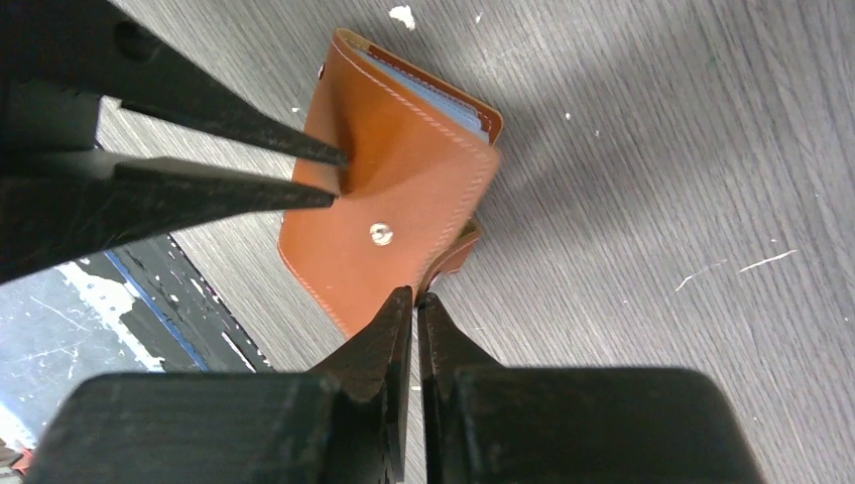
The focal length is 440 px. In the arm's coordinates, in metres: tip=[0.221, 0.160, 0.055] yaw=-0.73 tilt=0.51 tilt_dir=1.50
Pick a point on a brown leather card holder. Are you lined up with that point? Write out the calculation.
Brown leather card holder: pixel (396, 234)
Going straight down, the gripper lands at: (425, 280)
Error right in the image ≈ -0.011 m
Error up in the image ≈ 0.017 m
Image right, in the arm's axes = (cos(yaw), sin(yaw)) = (cos(-0.73), sin(-0.73)) = (0.745, -0.667)
Image up, in the arm's axes = (-sin(yaw), cos(yaw)) = (0.667, 0.745)
Move = error right × image right + error up × image up = -0.011 × (0.745, -0.667) + 0.017 × (0.667, 0.745) = (0.003, 0.020) m
Target = tip + move = (0.221, 0.160) + (0.003, 0.020) = (0.224, 0.180) m
Distance to move = √(0.003² + 0.020²) = 0.02022 m
Lined up (within 0.02 m)? 0.02022 ≥ 0.02, so no
